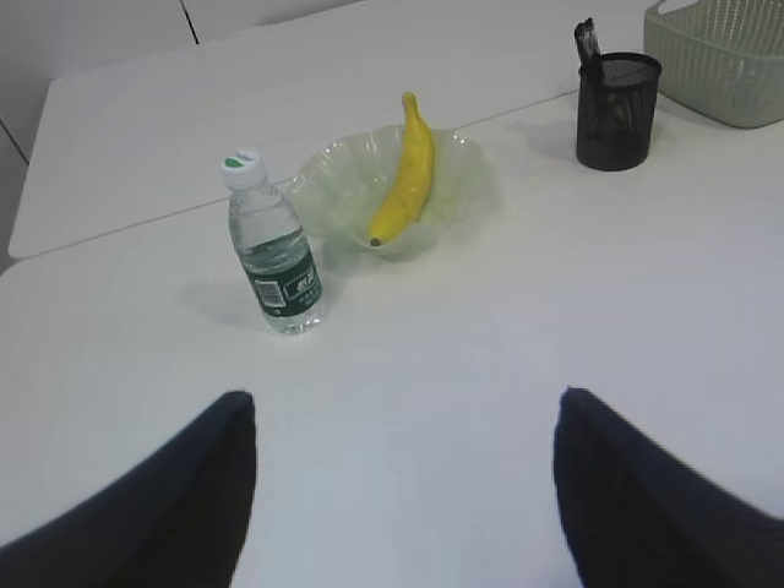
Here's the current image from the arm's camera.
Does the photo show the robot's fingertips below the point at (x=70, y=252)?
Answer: Yes.
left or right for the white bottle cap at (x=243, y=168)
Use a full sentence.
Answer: Horizontally, the white bottle cap at (x=243, y=168) is offset from the gripper to the left.
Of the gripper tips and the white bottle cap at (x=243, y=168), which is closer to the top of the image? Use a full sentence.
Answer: The white bottle cap at (x=243, y=168) is closer to the top edge than the gripper tips.
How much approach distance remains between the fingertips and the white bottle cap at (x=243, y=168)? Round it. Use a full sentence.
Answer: Along the gripper's pointing direction, the white bottle cap at (x=243, y=168) lies ahead of the fingertips by 35 cm.
